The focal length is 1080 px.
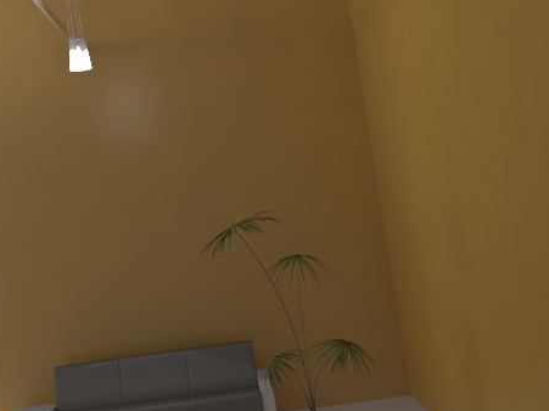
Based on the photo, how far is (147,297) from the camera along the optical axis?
34.6ft

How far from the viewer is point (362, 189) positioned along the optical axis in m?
10.6

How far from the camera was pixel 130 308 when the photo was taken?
34.5 ft

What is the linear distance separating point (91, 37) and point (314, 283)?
3.26m

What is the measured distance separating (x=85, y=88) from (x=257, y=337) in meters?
2.96

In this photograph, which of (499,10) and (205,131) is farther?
(205,131)

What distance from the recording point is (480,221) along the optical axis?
22.4 feet

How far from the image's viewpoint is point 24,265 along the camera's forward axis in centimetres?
1046

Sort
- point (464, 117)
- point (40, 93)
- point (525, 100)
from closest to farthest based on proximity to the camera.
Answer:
point (525, 100)
point (464, 117)
point (40, 93)

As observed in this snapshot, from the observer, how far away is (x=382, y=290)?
10654 mm

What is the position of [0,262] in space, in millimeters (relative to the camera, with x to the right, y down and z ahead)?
(-2687, 564, 10450)

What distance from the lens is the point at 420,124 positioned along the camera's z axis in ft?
26.7

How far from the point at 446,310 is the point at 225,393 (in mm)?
2311

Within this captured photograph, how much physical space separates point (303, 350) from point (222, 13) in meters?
3.38

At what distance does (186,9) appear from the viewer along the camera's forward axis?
34.6 feet

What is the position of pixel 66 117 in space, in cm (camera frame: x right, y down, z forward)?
(-205, -87, 1049)

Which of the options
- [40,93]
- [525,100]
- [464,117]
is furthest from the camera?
[40,93]

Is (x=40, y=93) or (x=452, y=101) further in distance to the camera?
(x=40, y=93)

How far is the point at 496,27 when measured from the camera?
579cm

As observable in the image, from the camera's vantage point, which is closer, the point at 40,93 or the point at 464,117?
the point at 464,117

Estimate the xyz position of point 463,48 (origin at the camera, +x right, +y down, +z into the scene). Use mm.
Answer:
(1112, -939, 6531)

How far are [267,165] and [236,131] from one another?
17.5 inches

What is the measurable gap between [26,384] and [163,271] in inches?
68.5
